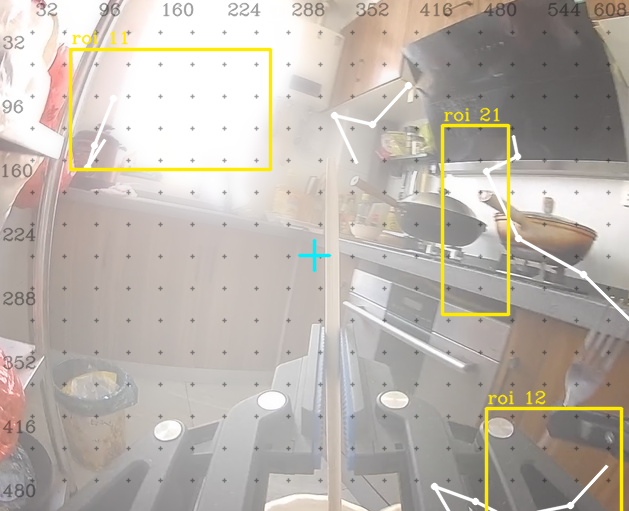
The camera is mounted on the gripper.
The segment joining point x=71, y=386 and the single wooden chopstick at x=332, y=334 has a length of 1.01 metres.
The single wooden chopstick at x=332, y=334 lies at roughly 0.12 metres from the camera.
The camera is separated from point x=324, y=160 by 2.05 metres.
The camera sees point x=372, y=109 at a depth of 1.75 metres.
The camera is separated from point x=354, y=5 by 1.77 metres.
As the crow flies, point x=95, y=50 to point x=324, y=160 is 1.67 metres.
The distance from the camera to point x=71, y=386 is 0.73 metres.
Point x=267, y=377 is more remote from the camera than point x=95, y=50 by 1.08 metres.
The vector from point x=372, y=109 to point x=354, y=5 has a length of 0.86 metres.
